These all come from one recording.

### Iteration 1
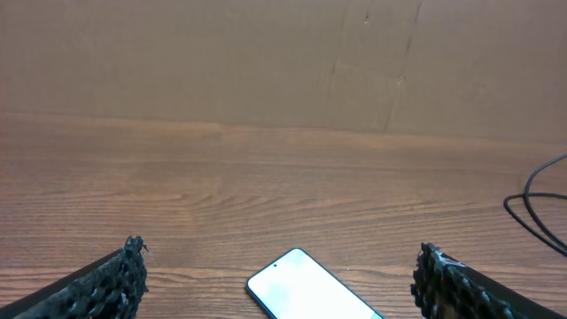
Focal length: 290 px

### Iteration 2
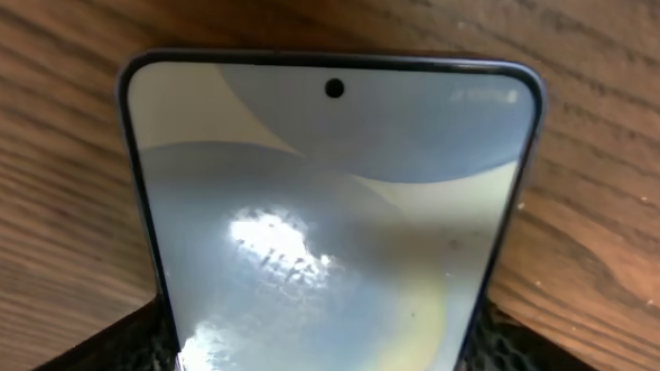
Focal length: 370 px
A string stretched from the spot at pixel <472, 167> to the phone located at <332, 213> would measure 3 cm.
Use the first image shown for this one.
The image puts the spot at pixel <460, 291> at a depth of 8 cm.
